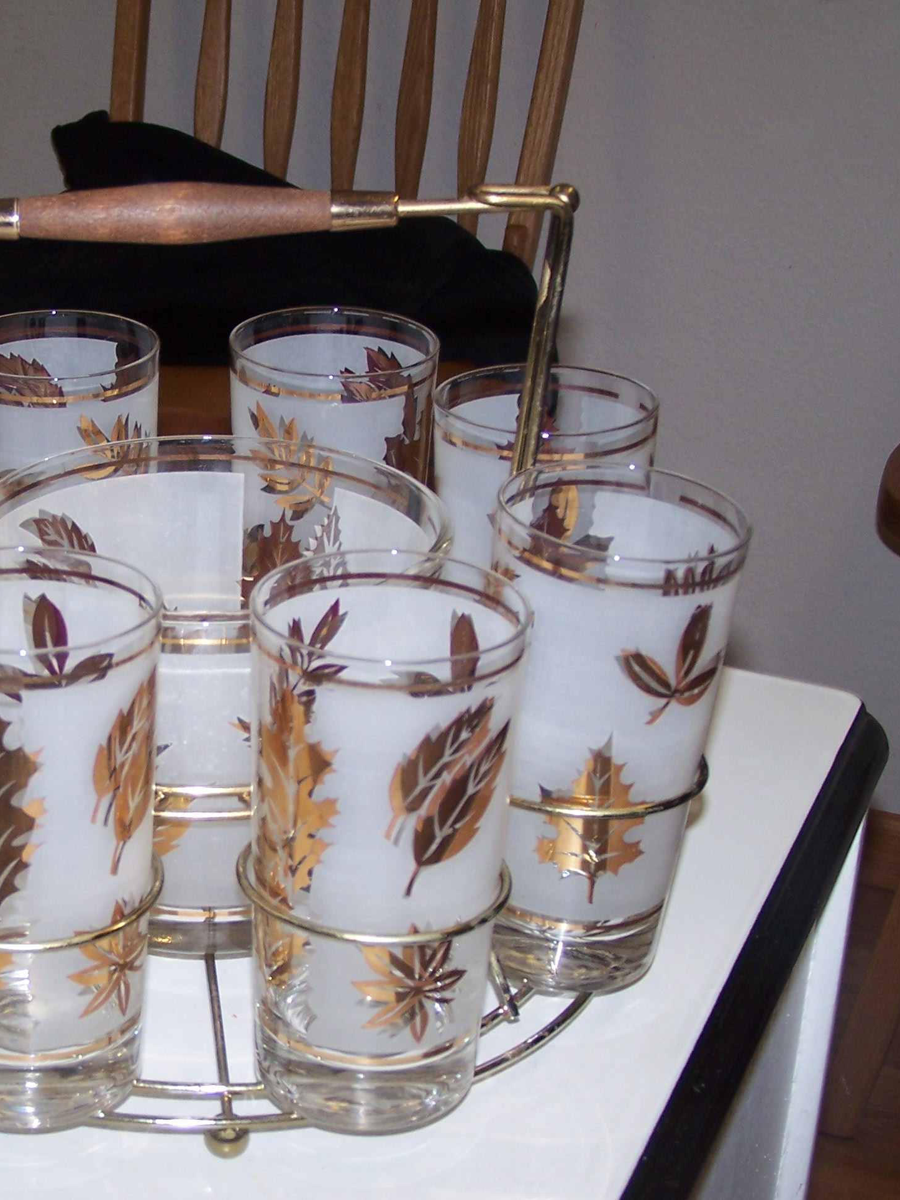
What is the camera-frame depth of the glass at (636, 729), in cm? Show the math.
Edges: (619, 467), (619, 988)
True span across the view ~ 15.2 cm
Span in pixels = 988 - 467 = 521 px
Focal length ~ 2350 px
Depth = focal length * true span / span in pixels = 2350 * 15.2 / 521 = 68.6 cm
